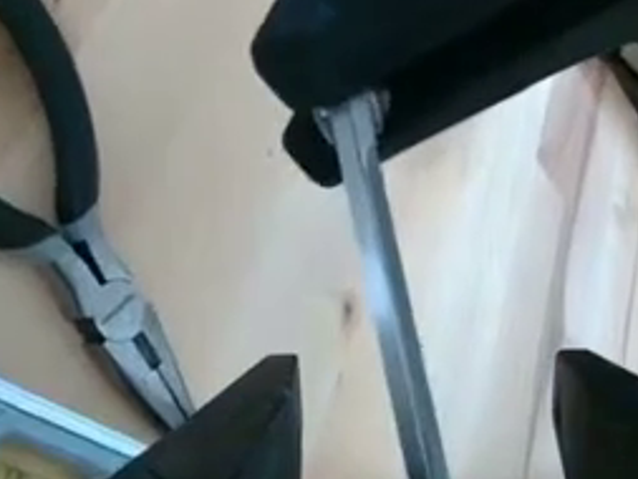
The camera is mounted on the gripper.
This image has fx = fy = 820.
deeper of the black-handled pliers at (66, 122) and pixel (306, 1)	The black-handled pliers at (66, 122)
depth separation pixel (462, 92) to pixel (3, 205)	7.6 centimetres
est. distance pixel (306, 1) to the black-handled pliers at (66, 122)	12.0 centimetres
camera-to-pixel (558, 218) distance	42.3 centimetres
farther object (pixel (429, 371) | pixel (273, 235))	Pixel (429, 371)
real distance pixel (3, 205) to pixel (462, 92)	12.1 centimetres
